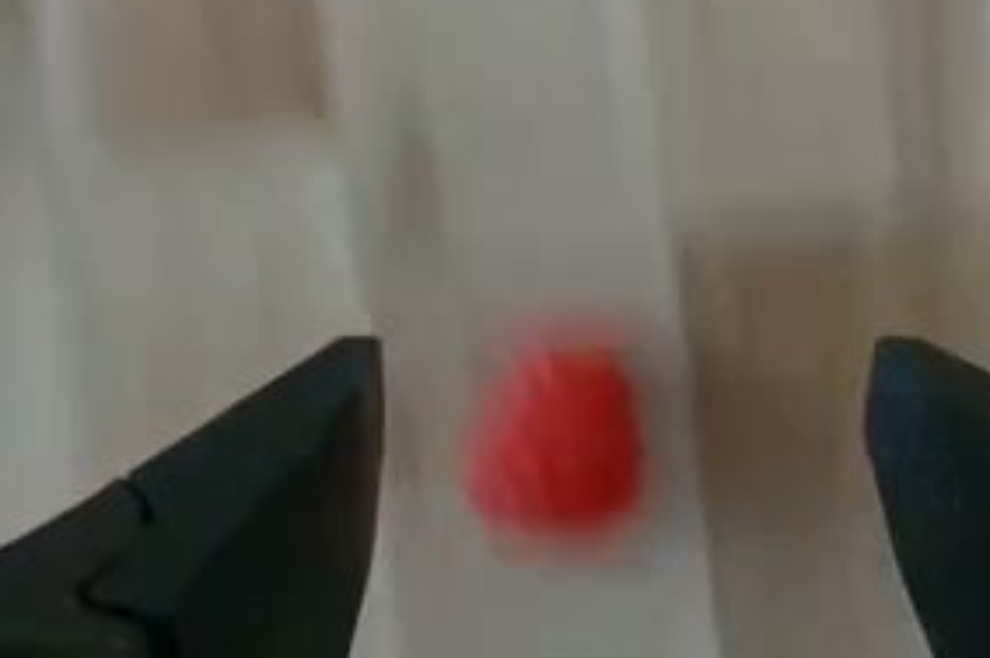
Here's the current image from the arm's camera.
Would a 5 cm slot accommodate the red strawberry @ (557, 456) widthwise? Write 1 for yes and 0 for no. 1
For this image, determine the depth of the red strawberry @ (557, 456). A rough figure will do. It's about 14 cm away.
